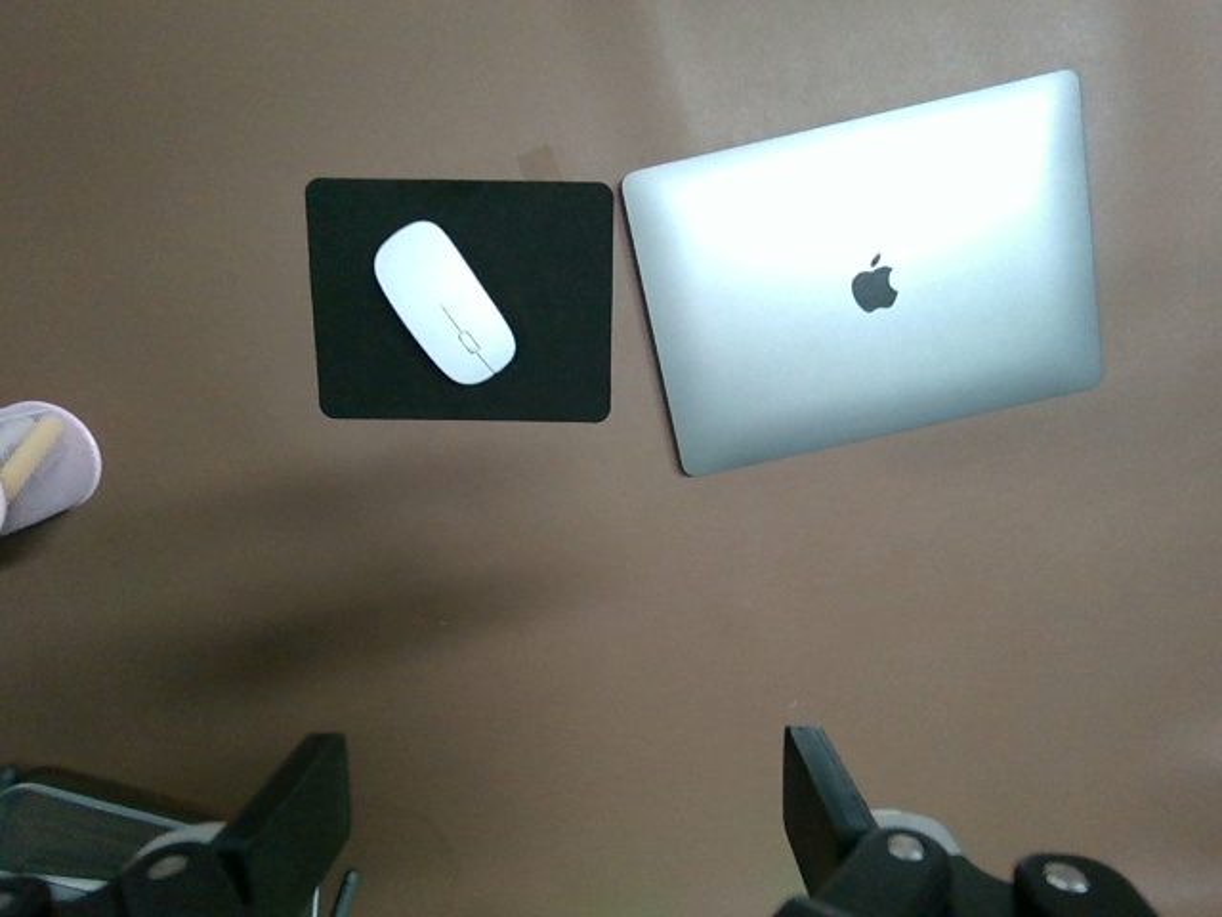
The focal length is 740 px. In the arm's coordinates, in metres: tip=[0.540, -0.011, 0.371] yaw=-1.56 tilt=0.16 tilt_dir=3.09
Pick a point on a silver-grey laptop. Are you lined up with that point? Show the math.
Silver-grey laptop: pixel (875, 276)
Going straight down, the gripper lands at: (606, 427)
Error right in the picture ≈ 0.184 m
Error up in the picture ≈ 0.101 m
Picture right, in the arm's axes = (cos(yaw), sin(yaw)) = (cos(-1.56), sin(-1.56)) = (0.011, -1.000)
Picture up, in the arm's axes = (-sin(yaw), cos(yaw)) = (1.000, 0.011)
Move = error right * picture right + error up * picture up = 0.184 * (0.011, -1.000) + 0.101 * (1.000, 0.011) = (0.103, -0.183) m
New position = tip + move = (0.540, -0.011) + (0.103, -0.183) = (0.643, -0.194) m
Length of the move = sqrt(0.103^2 + (-0.183)^2) = 0.210 m
Lined up (within 0.02 m)? 0.210 >= 0.02, so no
